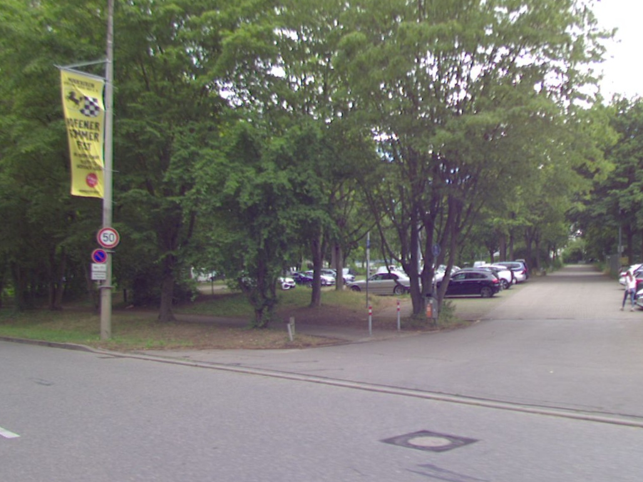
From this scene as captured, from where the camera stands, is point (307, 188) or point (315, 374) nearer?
point (315, 374)

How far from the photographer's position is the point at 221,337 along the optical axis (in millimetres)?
19115

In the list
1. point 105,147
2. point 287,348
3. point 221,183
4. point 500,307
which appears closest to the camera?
point 287,348

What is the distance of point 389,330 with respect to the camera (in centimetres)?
2092

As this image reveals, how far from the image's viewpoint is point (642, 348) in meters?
13.6

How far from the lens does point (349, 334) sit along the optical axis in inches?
777

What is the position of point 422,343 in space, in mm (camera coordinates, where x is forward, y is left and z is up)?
(16750, -2771, -2738)

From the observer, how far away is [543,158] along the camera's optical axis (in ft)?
68.9

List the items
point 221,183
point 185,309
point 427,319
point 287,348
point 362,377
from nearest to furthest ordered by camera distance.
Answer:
point 362,377, point 287,348, point 221,183, point 427,319, point 185,309

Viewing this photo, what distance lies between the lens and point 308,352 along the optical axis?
15.8 meters

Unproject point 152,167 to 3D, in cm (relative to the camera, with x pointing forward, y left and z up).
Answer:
(2276, 578, 246)

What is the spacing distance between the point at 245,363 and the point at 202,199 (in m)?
9.08

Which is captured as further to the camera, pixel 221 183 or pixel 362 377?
pixel 221 183

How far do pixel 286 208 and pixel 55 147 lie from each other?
33.7ft

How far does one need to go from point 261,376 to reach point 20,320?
24.1 m

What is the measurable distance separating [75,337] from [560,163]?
17.1m

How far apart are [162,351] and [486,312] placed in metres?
14.2

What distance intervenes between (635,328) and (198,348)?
1276cm

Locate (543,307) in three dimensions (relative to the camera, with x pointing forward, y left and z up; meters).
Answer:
(26.79, -9.88, -2.86)

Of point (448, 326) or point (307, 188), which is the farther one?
point (448, 326)

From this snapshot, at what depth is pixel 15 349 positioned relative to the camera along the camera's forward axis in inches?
722

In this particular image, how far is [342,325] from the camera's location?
2331cm

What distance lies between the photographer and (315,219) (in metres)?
18.0
